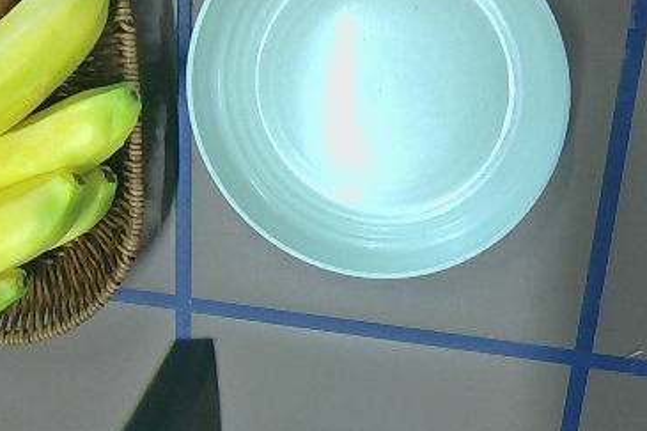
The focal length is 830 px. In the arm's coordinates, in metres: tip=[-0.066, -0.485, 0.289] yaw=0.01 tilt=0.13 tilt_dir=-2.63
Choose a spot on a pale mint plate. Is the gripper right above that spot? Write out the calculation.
Pale mint plate: at (378, 70)
Going straight down, the gripper lands at: (500, 83)
Error right in the picture ≈ -0.063 m
Error up in the picture ≈ 0.007 m
Picture right, in the arm's axes = (cos(yaw), sin(yaw)) = (cos(0.01), sin(0.01)) = (1.000, 0.010)
Picture up, in the arm's axes = (-sin(yaw), cos(yaw)) = (-0.010, 1.000)
Move = error right · picture right + error up · picture up = -0.063 · (1.000, 0.010) + 0.007 · (-0.010, 1.000) = (-0.063, 0.006) m
Goal = tip + move = (-0.066, -0.485) + (-0.063, 0.006) = (-0.129, -0.479) m
Length of the move = √((-0.063)² + 0.006²) = 0.063 m
Lined up (within 0.02 m)? 0.063 ≥ 0.02, so no
